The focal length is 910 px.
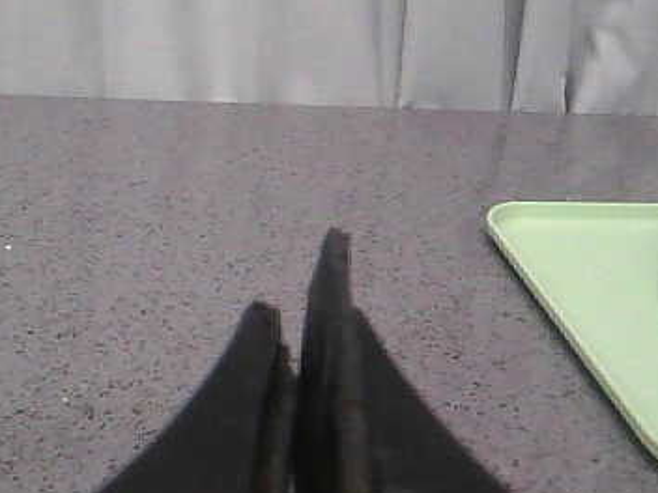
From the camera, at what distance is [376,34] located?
0.808 m

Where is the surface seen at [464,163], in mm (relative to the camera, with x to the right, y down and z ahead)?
(108, -66, 727)

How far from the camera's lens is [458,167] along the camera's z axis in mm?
718

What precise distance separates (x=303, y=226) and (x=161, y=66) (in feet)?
0.900

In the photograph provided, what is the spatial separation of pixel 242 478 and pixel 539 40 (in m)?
0.810

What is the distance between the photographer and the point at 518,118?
0.847 m

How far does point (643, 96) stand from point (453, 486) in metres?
0.861

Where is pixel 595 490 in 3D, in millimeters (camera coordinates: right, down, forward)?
(109, 99, 390)

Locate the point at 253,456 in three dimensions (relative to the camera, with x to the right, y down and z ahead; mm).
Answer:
(-7, 18, 83)

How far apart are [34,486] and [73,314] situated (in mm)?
127

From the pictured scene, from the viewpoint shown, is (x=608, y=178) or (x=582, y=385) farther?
(x=608, y=178)

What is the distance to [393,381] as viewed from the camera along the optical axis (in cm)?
10.0

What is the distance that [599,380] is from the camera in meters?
0.452

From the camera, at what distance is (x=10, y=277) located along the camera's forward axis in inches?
19.69

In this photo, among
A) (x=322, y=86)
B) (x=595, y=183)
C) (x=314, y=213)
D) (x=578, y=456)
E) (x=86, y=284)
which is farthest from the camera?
(x=322, y=86)

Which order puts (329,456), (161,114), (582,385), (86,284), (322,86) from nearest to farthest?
(329,456), (582,385), (86,284), (161,114), (322,86)

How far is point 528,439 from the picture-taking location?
415 mm

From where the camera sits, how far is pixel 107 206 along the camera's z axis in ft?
1.950

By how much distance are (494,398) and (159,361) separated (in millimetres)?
159

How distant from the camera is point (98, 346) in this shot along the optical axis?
0.450 metres

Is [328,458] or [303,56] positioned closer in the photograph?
[328,458]

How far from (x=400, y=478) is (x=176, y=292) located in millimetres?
432

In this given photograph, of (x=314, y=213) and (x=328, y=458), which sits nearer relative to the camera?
(x=328, y=458)
